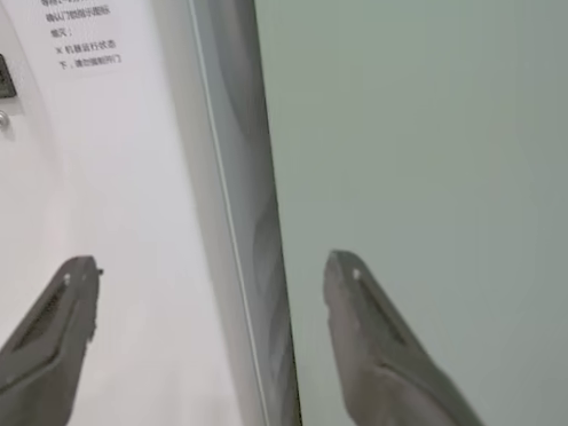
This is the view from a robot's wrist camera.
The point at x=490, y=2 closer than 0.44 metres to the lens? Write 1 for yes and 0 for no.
1

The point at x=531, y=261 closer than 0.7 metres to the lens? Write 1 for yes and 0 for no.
1

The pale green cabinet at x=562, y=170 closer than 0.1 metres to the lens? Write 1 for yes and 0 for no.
0

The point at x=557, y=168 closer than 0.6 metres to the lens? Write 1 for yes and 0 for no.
1

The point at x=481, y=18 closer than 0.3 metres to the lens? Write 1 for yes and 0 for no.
1

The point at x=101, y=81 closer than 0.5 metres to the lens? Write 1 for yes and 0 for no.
1

